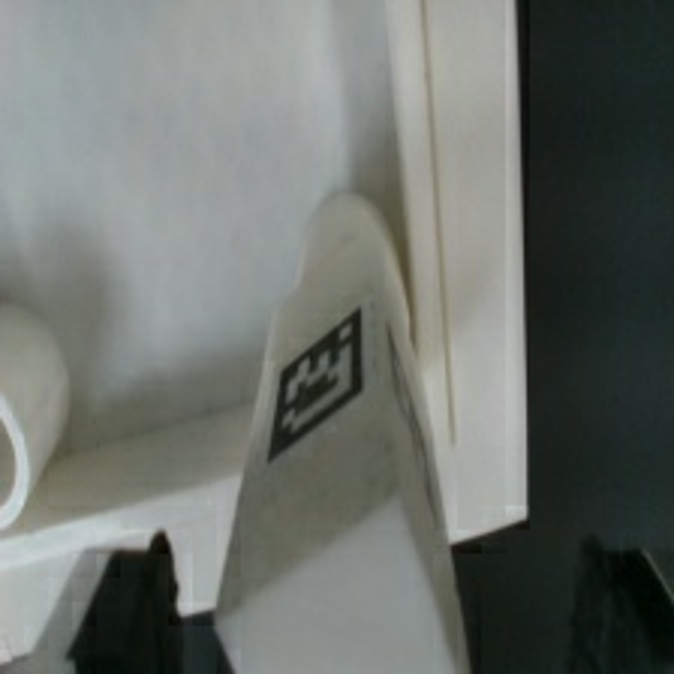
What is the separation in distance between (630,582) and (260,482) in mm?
60

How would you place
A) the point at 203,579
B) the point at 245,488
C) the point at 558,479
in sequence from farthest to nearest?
the point at 558,479, the point at 203,579, the point at 245,488

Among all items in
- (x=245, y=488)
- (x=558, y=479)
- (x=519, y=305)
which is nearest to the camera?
(x=245, y=488)

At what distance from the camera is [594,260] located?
159mm

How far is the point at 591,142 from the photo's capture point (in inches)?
5.90

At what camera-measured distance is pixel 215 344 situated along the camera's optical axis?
166mm

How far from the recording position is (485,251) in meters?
0.127

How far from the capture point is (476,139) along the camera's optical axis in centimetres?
12.0

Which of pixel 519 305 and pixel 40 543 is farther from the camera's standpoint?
pixel 40 543

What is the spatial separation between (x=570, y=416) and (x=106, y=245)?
164mm

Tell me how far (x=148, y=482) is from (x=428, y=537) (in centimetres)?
11.6

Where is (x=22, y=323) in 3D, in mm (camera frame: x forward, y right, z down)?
(160, -107, -2)

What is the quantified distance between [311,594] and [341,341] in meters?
0.035

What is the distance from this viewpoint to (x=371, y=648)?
2.85 inches

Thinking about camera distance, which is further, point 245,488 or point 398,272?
point 398,272

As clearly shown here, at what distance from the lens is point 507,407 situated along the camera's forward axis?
5.46 inches

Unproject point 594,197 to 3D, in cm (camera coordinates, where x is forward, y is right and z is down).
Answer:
(15.4, 8.1, -2.4)

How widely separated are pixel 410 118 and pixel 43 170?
0.382ft

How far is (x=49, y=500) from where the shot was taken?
165 millimetres

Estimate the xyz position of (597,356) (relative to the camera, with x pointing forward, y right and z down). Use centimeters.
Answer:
(16.7, 9.0, 0.5)

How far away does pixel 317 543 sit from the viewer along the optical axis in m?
0.069

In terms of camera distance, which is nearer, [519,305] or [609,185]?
[519,305]

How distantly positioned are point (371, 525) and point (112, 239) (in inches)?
4.87
